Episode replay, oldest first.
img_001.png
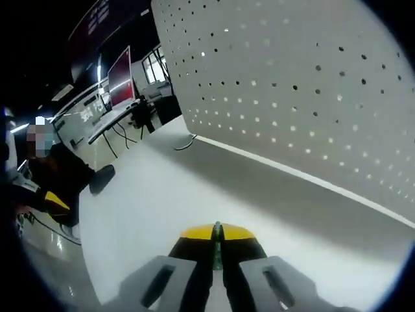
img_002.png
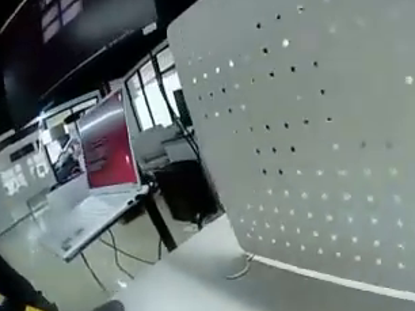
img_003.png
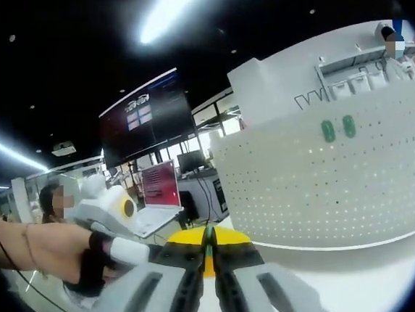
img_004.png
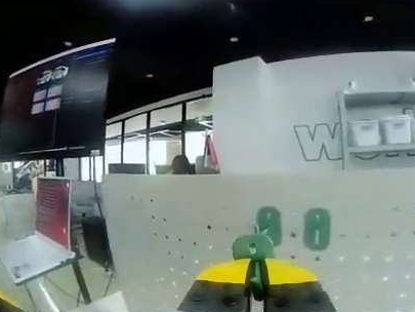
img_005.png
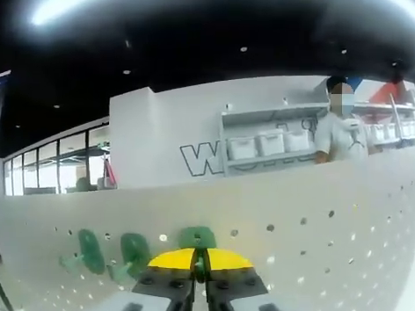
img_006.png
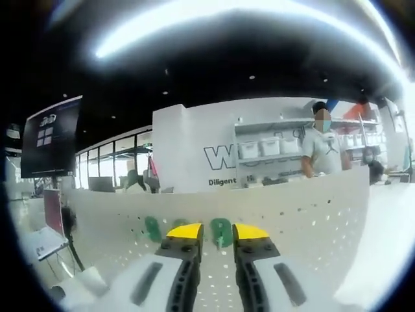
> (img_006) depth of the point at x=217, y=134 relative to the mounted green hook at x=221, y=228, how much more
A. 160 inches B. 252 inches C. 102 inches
C
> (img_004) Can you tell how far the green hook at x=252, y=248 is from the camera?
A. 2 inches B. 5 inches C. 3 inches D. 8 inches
B
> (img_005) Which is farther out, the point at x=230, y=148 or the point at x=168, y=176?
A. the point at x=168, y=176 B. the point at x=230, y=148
A
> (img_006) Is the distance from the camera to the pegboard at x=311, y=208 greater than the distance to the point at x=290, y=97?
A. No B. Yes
A
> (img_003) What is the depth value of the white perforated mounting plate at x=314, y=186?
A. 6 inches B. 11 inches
B
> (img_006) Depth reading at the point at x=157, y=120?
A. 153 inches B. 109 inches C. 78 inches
B
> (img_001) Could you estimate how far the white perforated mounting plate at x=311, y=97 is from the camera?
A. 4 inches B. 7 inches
A
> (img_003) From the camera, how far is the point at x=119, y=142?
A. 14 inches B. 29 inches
B
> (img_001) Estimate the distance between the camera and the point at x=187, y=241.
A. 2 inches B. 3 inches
B
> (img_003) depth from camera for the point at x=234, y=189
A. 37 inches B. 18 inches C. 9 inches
B
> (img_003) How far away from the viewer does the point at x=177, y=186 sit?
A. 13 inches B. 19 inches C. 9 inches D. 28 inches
D
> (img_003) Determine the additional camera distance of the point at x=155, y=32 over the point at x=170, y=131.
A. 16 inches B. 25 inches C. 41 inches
B
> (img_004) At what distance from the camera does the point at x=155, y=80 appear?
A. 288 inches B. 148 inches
B
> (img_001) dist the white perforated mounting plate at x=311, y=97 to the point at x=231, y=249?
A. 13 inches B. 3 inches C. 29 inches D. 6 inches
D
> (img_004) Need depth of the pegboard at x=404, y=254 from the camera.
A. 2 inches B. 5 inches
B
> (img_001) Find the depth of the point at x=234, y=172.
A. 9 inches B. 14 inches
A
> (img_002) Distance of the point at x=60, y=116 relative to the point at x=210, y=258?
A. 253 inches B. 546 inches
A
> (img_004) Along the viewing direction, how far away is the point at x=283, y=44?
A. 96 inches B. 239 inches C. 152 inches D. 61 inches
A
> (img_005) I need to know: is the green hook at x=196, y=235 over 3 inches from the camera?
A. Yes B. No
A
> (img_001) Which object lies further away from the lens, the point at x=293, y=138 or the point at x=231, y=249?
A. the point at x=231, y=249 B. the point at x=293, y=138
B
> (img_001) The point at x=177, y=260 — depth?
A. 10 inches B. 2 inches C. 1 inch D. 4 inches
B
